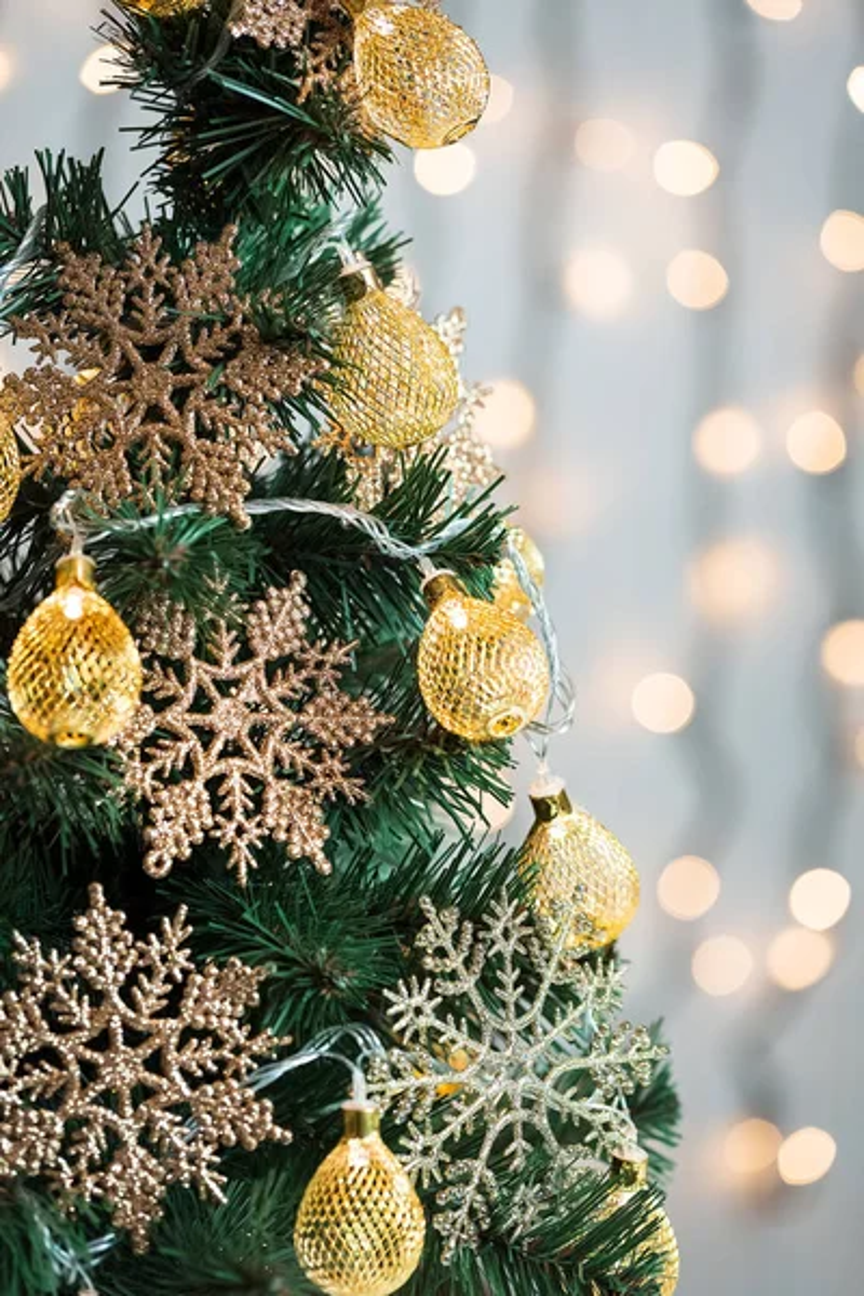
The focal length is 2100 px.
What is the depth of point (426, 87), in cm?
60.4
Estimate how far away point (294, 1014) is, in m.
0.605
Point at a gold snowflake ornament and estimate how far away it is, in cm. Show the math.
Location: (245, 737)
Endpoints: (163, 875), (303, 577)
Size in pixels = √((303 - 163)² + (875 - 577)²) = 329 px
Real size ≈ 9.4 cm
Distance = focal length · real size / size in pixels = 2100 · 9.4 / 329 = 60.0 cm
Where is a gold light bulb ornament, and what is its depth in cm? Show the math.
Location: (389, 368)
Endpoints: (357, 258), (411, 443)
Size in pixels = √((411 - 357)² + (443 - 258)²) = 193 px
Real size ≈ 5.8 cm
Distance = focal length · real size / size in pixels = 2100 · 5.8 / 193 = 63.1 cm
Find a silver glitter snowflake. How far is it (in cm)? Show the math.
Location: (506, 1061)
Endpoints: (476, 1243), (523, 910)
Size in pixels = √((523 - 476)² + (1243 - 910)²) = 336 px
Real size ≈ 10.1 cm
Distance = focal length · real size / size in pixels = 2100 · 10.1 / 336 = 63.1 cm
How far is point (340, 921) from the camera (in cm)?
61.4
